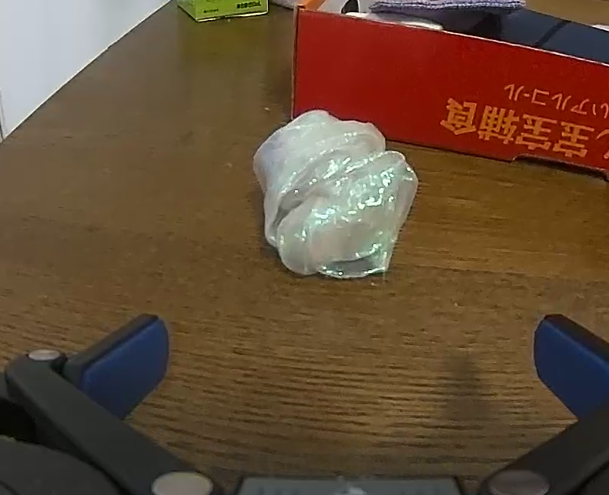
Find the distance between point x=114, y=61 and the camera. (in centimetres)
40.5 cm or so.

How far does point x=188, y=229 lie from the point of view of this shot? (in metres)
It's about 0.254 m away.

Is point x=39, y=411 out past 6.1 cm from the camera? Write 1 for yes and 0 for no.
1

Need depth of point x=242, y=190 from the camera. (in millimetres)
Approximately 280 mm.

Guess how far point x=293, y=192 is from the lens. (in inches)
Approximately 8.4 in.

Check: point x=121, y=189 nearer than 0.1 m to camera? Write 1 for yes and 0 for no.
0

